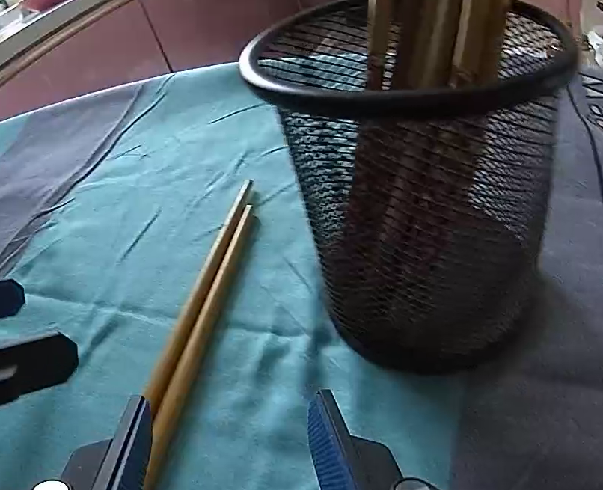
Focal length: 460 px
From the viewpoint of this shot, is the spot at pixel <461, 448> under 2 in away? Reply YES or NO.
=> NO
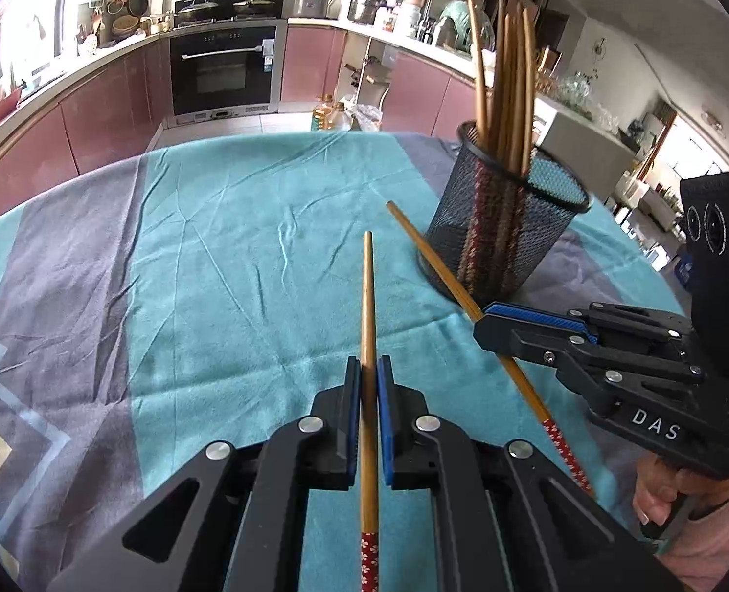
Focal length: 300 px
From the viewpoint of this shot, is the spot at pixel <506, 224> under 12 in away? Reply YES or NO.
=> YES
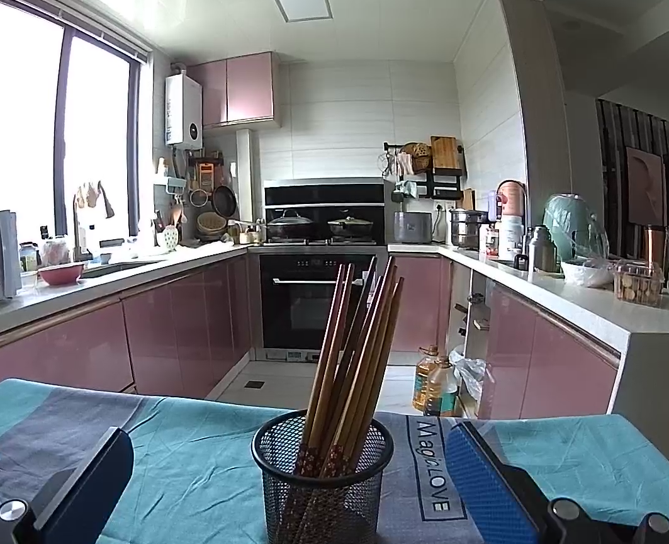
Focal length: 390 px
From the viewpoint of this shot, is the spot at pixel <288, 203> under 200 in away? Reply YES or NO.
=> YES
